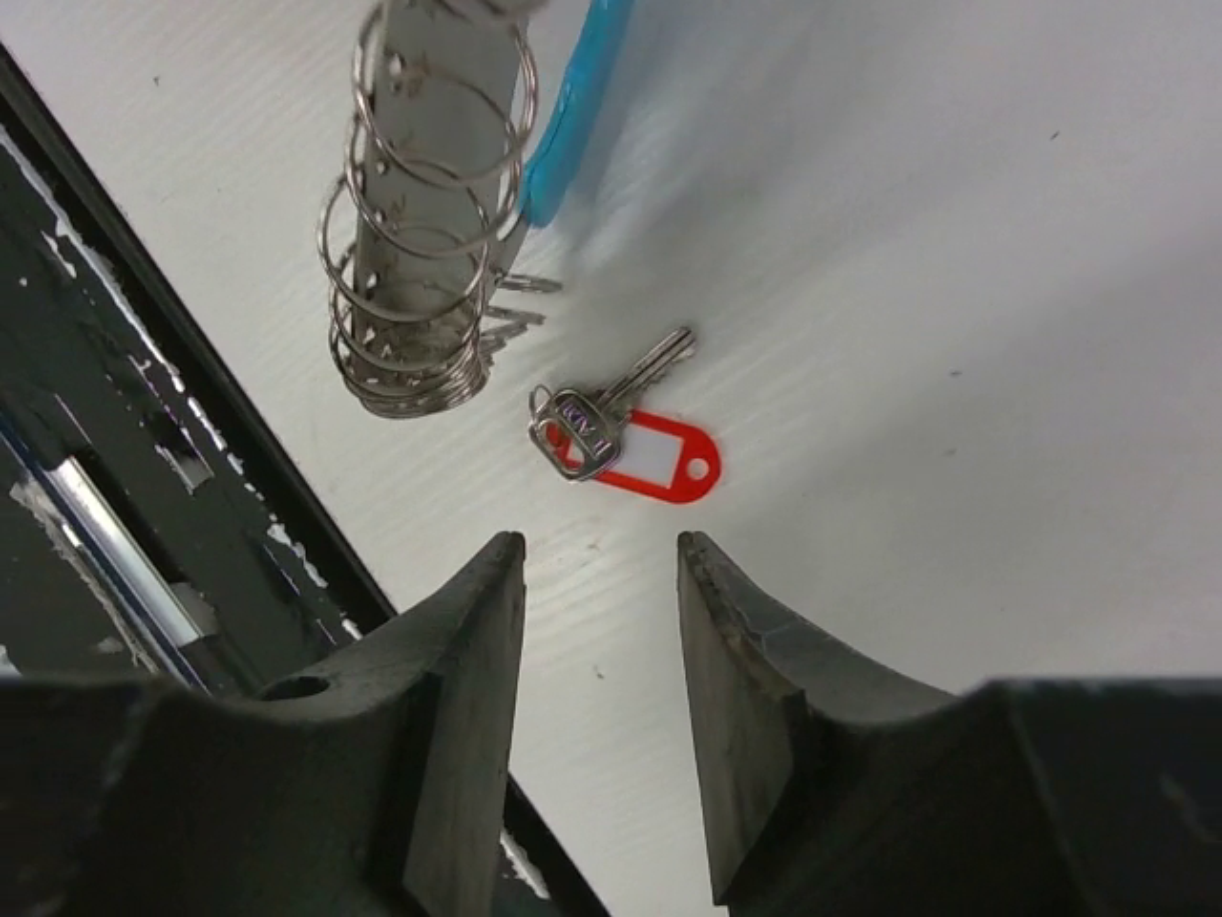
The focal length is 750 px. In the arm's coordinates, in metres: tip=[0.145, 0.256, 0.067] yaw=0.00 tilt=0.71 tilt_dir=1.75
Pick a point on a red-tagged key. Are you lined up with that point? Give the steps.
Red-tagged key: at (669, 463)
Spot straight below the gripper: (636, 481)
Gap right in the image ≈ 0.009 m
Gap up in the image ≈ 0.006 m
Image right, in the arm's axes = (cos(yaw), sin(yaw)) = (cos(0.00), sin(0.00)) = (1.000, 0.000)
Image up, in the arm's axes = (-sin(yaw), cos(yaw)) = (0.000, 1.000)
Move = gap right × image right + gap up × image up = 0.009 × (1.000, 0.000) + 0.006 × (0.000, 1.000) = (0.009, 0.006) m
Goal = tip + move = (0.145, 0.256) + (0.009, 0.006) = (0.154, 0.262) m
Length of the move = √(0.009² + 0.006²) = 0.011 m
Lined up (within 0.02 m)? 0.011 < 0.02, so yes
